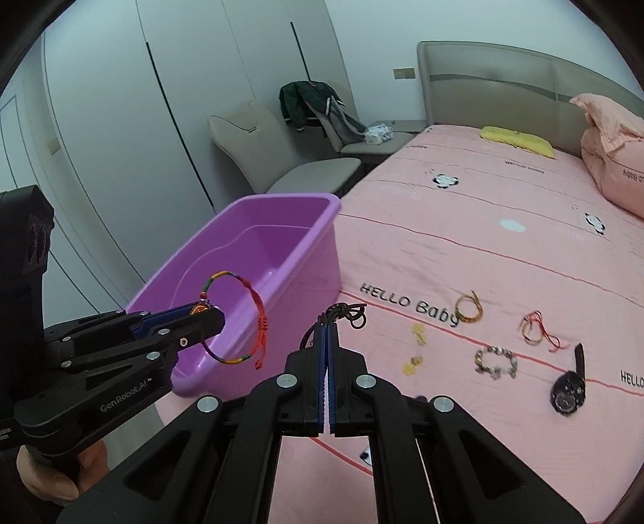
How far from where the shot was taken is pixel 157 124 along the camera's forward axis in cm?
77.6

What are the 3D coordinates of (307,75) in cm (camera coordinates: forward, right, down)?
(131.3, -11.3, -138.7)

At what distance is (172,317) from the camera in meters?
0.142

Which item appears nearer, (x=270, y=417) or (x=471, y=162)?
(x=270, y=417)

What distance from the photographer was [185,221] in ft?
3.500

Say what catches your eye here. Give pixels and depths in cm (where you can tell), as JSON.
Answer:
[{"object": "braided cord bracelet", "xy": [238, 319]}, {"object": "dark green jacket", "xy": [309, 97], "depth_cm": 112.3}, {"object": "pink bedsheet", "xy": [483, 258], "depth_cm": 45.7}]

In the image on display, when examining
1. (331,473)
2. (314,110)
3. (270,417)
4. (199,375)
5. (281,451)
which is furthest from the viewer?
(314,110)

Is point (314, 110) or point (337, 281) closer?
point (337, 281)

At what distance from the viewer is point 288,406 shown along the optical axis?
0.072 metres

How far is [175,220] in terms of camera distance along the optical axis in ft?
3.346

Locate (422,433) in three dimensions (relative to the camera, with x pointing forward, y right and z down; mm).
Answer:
(64, 33, 52)

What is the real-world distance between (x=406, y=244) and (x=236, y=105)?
1.157 meters

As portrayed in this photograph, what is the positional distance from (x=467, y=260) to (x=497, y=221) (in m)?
0.200

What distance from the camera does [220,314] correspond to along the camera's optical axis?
0.512ft

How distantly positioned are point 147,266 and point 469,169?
1.466 meters

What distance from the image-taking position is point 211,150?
104.0 cm

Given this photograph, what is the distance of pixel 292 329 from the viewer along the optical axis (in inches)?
13.26

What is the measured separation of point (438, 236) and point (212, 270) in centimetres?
50.7
